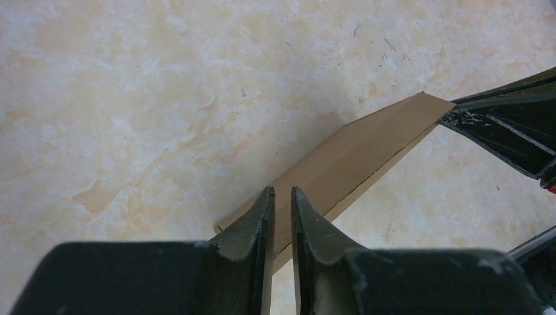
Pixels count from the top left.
lateral gap from the gripper to the box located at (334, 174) = 1.5in to the right.
the box offset from the fingertips along pointing direction = 1.7in.
